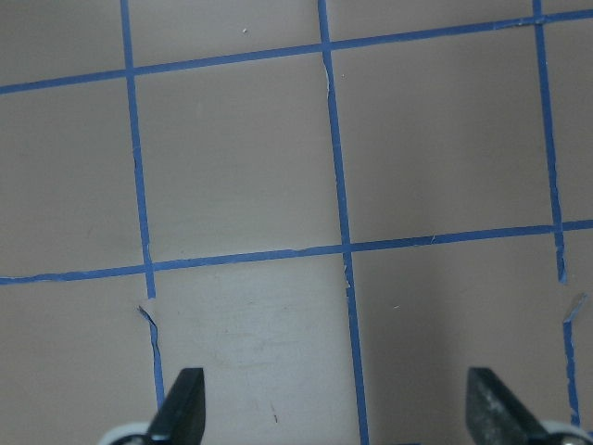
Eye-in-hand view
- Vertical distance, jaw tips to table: 347 millimetres
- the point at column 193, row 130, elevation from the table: 0 millimetres
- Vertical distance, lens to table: 507 millimetres
